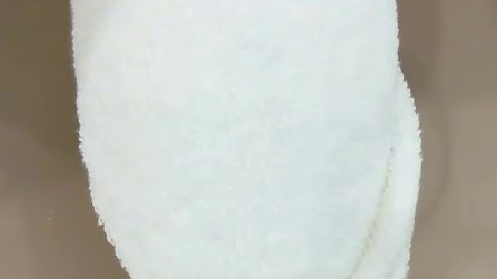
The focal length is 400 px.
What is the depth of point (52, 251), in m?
0.138
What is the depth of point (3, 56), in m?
0.112
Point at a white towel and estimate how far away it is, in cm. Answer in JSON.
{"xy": [251, 137], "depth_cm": 7.2}
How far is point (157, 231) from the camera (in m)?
0.079
